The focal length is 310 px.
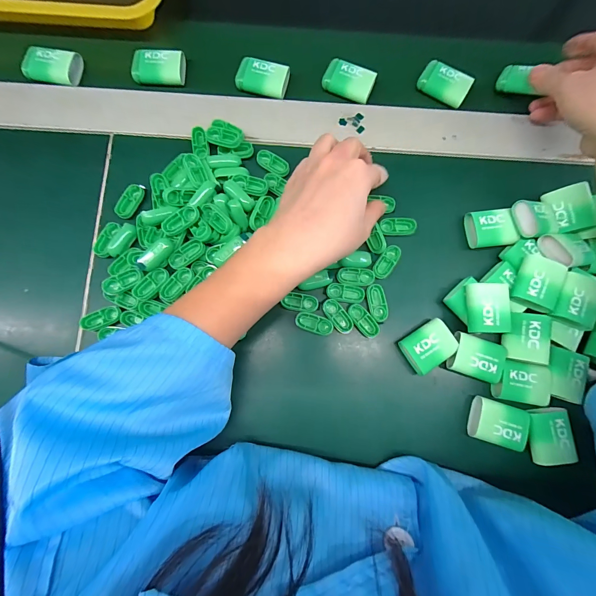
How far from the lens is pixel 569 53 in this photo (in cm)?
29.8

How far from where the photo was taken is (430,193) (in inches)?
12.29

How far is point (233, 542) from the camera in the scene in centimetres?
17.4

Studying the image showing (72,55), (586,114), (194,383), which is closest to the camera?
(194,383)

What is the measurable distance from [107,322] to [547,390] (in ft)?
1.273

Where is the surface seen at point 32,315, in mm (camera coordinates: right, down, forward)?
(-246, 16, 287)

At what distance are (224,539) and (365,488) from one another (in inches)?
4.44

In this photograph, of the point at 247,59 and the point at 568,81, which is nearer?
the point at 568,81

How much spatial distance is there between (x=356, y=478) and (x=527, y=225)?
0.263 m

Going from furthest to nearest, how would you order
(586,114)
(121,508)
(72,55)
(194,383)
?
(72,55) → (586,114) → (194,383) → (121,508)

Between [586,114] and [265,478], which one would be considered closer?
[265,478]

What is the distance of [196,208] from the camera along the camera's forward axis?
0.869ft

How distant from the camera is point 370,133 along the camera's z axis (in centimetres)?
31.5

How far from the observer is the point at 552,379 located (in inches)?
10.52

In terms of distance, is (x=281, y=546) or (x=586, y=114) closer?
(x=281, y=546)

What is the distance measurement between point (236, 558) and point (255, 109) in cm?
36.7

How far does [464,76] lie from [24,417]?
1.491 feet

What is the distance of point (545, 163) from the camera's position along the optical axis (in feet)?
1.026

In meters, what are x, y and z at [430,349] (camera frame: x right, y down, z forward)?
(0.115, 0.045, 0.269)

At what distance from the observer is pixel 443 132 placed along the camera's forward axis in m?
0.318

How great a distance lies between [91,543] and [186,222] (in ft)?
0.712

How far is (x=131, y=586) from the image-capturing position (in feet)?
0.458

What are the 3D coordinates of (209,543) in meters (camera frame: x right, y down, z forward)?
(-0.047, 0.131, 0.166)
